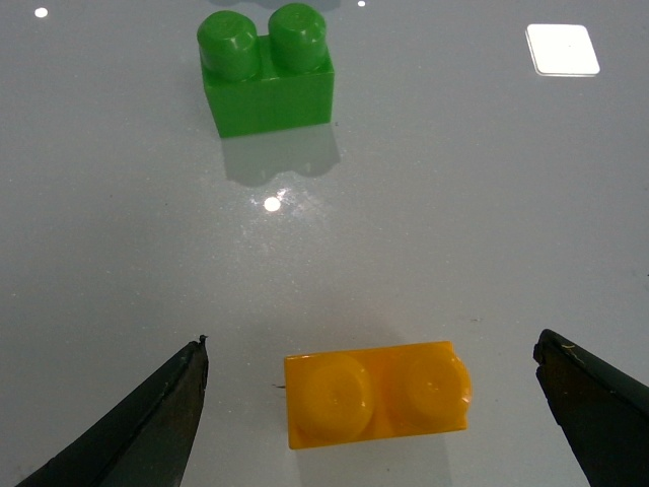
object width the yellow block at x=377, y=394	29 millimeters.
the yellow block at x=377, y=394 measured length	58 millimeters.
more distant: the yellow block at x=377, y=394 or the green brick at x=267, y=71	The green brick.
